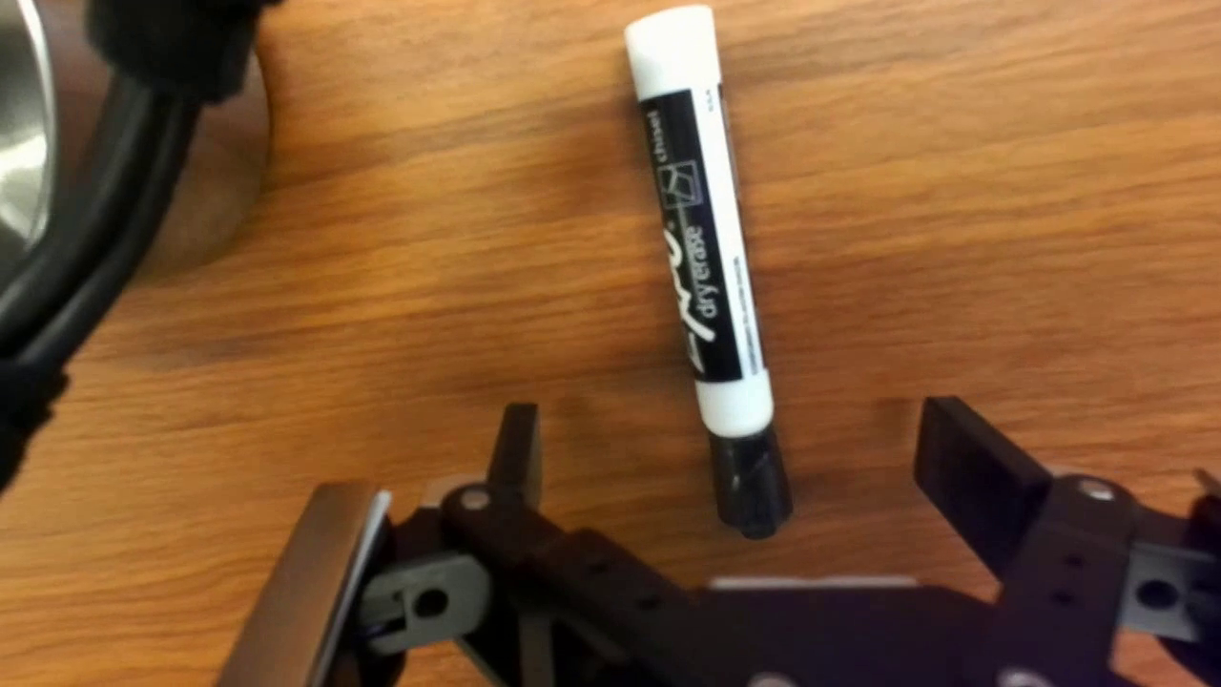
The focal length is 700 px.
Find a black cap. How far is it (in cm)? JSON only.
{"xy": [748, 466], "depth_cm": 16.5}
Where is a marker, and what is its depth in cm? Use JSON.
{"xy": [672, 36], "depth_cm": 14.0}
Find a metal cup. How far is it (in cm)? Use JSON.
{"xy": [52, 70], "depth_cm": 10.9}
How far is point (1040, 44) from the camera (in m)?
0.148
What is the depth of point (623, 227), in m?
0.169
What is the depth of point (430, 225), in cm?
17.4
